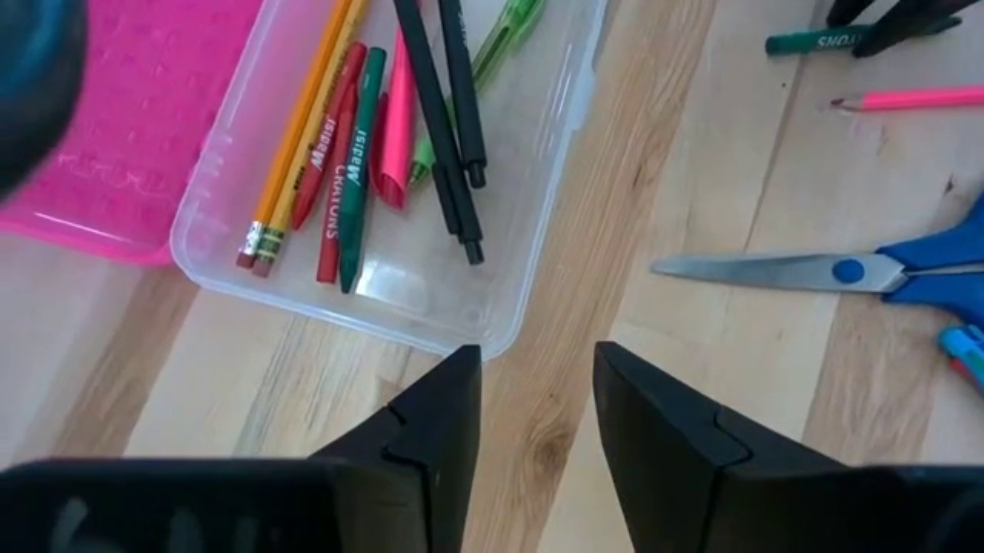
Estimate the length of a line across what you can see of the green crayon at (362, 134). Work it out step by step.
True size ≈ 10.7 cm
Edges: (342, 292), (373, 48)
Apparent size = sqrt((373 - 342)^2 + (292 - 48)^2) = 246 px
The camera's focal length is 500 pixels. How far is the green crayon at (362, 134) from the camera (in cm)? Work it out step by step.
Distance = focal length * true size / apparent size = 500 * 10.7 / 246 = 21.7 cm
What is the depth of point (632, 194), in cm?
22.1
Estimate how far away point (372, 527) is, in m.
0.042
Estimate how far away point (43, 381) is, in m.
0.213
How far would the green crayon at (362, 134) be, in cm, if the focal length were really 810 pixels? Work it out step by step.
Distance = focal length * true size / apparent size = 810 * 10.7 / 246 = 35.2 cm
